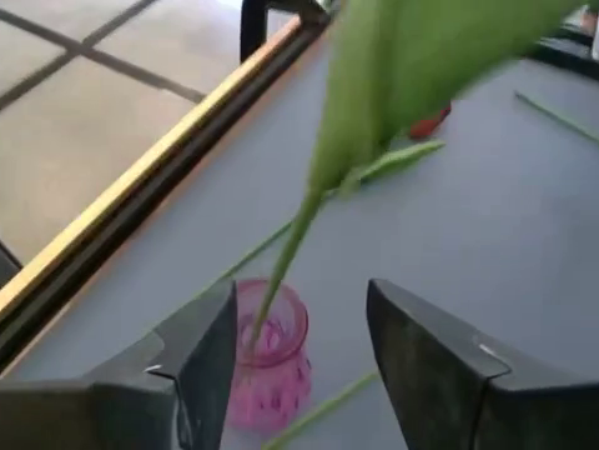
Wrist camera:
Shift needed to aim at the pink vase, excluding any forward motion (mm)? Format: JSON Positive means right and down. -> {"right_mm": -8, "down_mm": 80}
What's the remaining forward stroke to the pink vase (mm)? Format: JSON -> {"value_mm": 54}
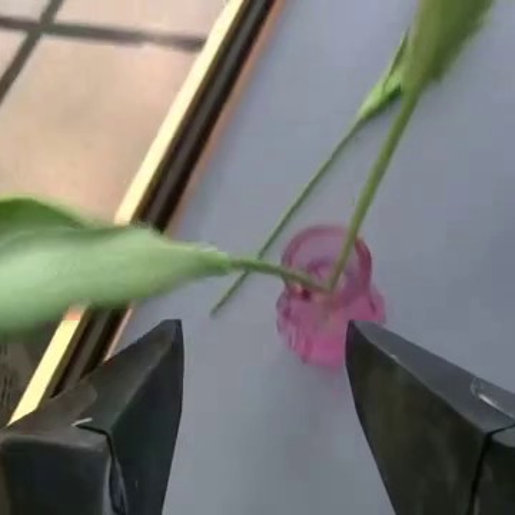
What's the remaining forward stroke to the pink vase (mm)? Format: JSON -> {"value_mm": 115}
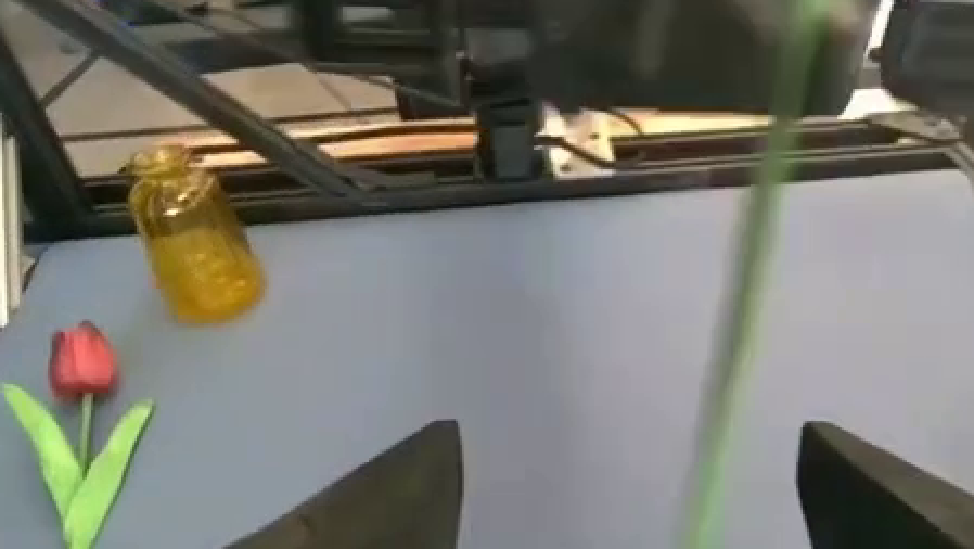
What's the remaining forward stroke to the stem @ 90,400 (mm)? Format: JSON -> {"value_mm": 275}
